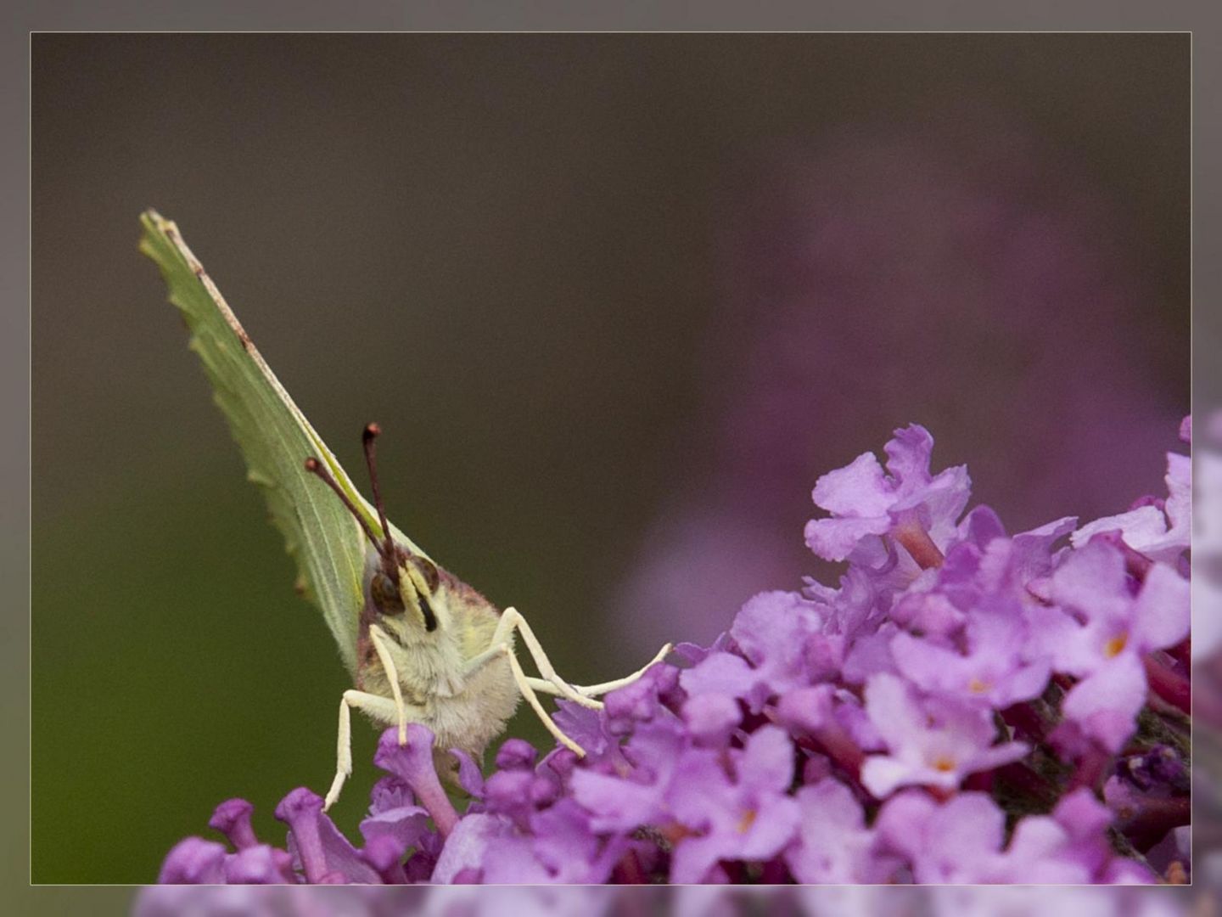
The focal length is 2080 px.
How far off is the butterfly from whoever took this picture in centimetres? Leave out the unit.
11.3
